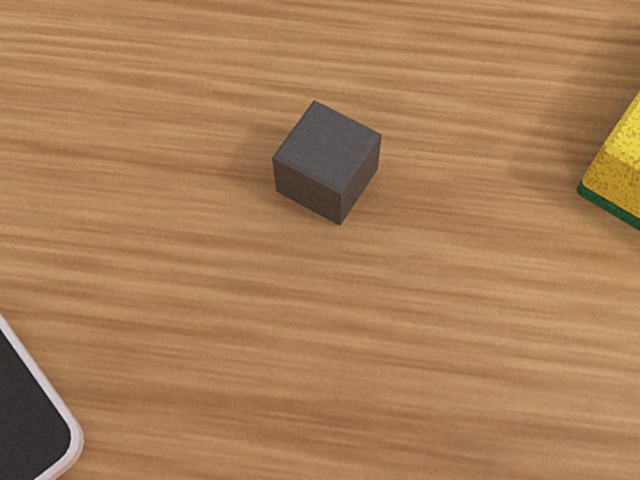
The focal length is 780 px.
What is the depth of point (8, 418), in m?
0.25
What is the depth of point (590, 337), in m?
0.27
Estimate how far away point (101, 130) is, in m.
0.30
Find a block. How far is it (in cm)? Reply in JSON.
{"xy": [326, 162], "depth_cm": 26.3}
